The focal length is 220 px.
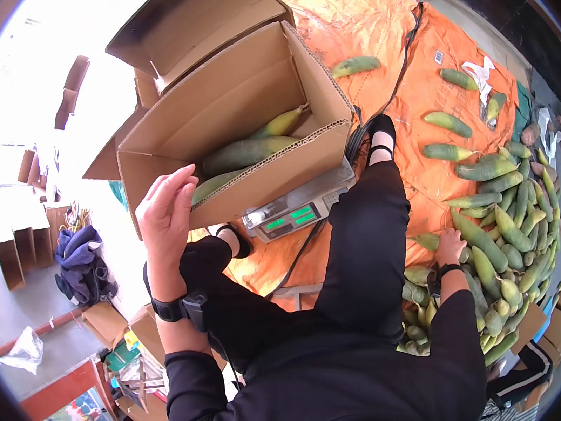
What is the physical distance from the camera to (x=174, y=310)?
0.25 metres

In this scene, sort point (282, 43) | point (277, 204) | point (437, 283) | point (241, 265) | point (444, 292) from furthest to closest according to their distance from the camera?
1. point (241, 265)
2. point (277, 204)
3. point (437, 283)
4. point (444, 292)
5. point (282, 43)

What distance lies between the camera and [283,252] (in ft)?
2.30

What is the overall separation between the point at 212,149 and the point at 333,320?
453mm

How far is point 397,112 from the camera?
0.61m

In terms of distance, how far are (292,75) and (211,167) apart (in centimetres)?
28.6

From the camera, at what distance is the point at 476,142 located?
1.753ft

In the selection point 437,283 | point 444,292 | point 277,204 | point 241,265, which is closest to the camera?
point 444,292

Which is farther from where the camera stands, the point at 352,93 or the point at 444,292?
the point at 352,93

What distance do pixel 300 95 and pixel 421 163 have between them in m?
0.45

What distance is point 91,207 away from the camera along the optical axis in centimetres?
107.1

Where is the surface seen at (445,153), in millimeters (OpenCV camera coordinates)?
(541, -189, 538)

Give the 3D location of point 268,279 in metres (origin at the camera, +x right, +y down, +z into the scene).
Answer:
(-0.044, 0.241, 0.734)

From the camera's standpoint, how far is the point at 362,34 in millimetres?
584

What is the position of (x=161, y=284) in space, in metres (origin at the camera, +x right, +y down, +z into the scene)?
(-0.153, 0.095, 0.236)

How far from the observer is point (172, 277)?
9.55 inches

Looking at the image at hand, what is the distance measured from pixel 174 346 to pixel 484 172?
95.9 cm

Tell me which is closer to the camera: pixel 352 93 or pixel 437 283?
pixel 437 283

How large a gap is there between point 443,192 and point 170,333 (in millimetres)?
836

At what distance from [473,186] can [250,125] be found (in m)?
0.79

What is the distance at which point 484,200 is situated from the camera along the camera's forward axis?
1.601ft

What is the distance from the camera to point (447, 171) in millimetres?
581
